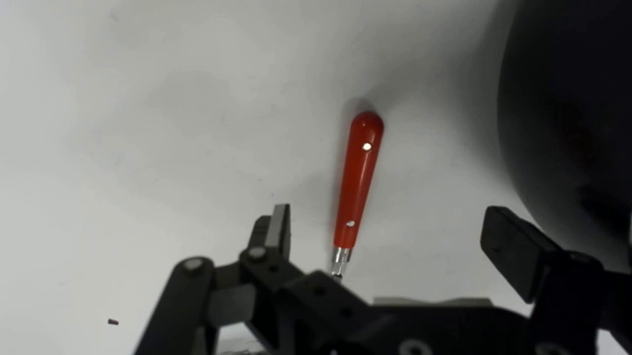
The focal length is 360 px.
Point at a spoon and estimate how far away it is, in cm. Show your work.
Position in the image: (358, 184)
Opposite edges: (339, 192), (366, 197)
Span in pixels = sqrt((366 - 339)^2 + (197 - 192)^2) = 27 px
Real span: about 1.6 cm
Distance from the camera = focal length * real span / span in pixels = 360 * 1.6 / 27 = 21.3 cm
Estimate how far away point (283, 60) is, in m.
0.178
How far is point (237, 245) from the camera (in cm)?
22.8
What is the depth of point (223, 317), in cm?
11.4
